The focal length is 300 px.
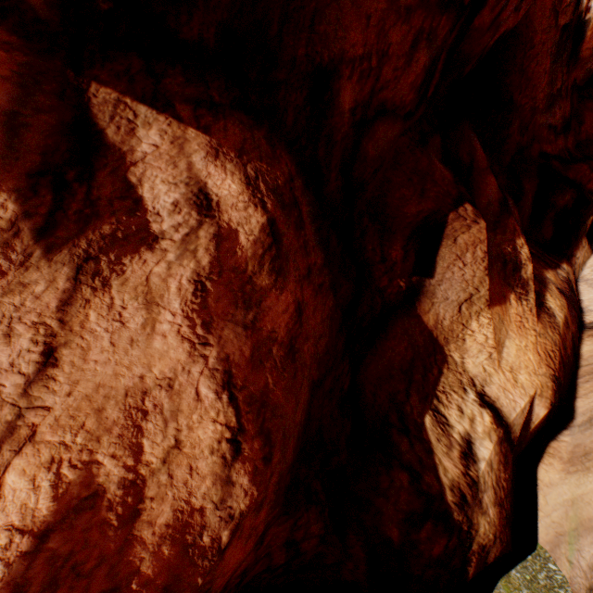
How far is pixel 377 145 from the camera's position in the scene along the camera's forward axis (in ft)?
13.1

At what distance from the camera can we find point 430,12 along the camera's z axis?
3531mm

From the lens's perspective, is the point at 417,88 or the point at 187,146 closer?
the point at 187,146

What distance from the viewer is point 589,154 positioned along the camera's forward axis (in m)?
8.12

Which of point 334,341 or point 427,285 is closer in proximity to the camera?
point 334,341

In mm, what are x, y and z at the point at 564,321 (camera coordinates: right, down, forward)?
(4481, 426, 4953)

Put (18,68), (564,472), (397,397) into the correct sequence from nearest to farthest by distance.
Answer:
(18,68) → (397,397) → (564,472)

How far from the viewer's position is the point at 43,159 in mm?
1883

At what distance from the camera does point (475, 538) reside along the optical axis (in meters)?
3.45

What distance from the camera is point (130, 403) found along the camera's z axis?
5.83ft

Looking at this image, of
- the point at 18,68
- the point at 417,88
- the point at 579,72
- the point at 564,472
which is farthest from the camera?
the point at 579,72

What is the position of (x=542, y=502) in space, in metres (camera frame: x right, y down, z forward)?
(3.65, 3.06, 4.40)

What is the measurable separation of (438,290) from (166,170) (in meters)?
3.65

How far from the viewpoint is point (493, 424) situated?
3912 millimetres

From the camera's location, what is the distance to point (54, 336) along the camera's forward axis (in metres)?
1.74

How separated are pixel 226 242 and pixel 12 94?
1.56 metres

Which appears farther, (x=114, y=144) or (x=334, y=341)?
(x=334, y=341)

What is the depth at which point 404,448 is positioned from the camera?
3.56m

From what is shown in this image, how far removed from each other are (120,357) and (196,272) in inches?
29.6

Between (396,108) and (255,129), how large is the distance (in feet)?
7.25

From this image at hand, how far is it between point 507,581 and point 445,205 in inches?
203

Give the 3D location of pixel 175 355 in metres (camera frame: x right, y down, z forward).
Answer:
(-0.81, 0.39, 1.98)

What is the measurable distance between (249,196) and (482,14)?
4.40 metres
